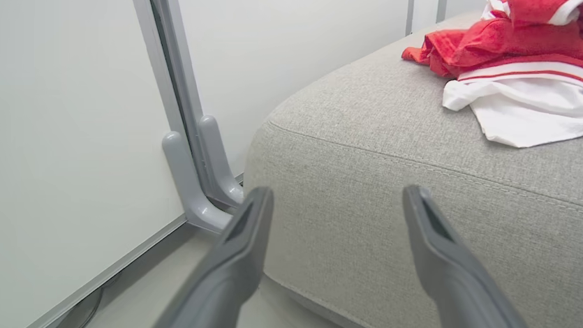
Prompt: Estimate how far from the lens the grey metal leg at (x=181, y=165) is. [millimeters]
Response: Approx. 653 mm.

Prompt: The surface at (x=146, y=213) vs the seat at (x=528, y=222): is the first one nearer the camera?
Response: No.

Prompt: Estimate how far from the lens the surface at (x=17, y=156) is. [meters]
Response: Approx. 0.459 m.

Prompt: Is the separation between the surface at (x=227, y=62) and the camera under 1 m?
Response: Yes.

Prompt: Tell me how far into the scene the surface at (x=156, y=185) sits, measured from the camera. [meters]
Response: Approx. 0.629 m.

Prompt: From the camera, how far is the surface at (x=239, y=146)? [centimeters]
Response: Approx. 77.1 cm.

